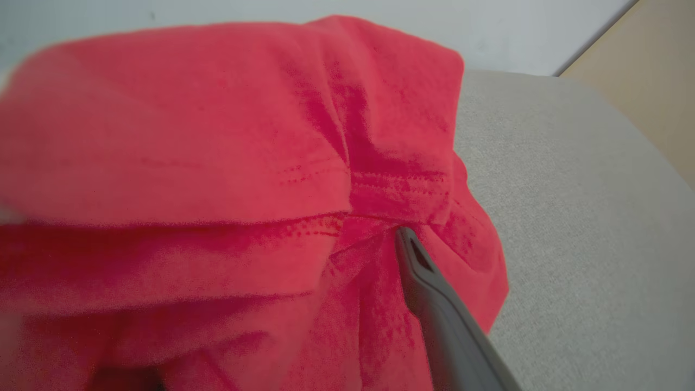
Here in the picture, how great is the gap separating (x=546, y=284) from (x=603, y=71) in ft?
3.061

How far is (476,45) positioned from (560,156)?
467 mm

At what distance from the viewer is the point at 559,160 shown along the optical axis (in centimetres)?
29.9

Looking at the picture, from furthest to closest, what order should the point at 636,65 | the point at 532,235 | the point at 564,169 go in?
the point at 636,65 → the point at 564,169 → the point at 532,235

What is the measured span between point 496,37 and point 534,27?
115 mm

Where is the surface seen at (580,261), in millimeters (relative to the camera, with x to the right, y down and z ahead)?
(208, 59, 229)

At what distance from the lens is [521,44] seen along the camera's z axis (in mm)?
687

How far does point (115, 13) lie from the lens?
32.9 centimetres

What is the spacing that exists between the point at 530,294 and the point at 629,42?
960mm

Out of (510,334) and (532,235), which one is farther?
(532,235)

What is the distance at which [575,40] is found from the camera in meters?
0.754

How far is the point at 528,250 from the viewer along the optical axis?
0.710ft

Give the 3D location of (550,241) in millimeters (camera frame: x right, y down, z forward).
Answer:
(181, 41, 230)

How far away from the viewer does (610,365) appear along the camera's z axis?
0.187 m

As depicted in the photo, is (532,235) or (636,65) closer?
(532,235)

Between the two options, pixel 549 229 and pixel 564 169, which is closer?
pixel 549 229

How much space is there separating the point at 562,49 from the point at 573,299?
90.8 centimetres

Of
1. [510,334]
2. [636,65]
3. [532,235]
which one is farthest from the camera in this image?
[636,65]

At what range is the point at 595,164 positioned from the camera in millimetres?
319

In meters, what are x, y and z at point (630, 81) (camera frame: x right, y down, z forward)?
(0.798, -0.321, 0.698)

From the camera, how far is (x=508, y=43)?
666 mm

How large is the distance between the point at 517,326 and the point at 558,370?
0.132 ft

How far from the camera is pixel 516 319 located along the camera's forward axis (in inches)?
7.16
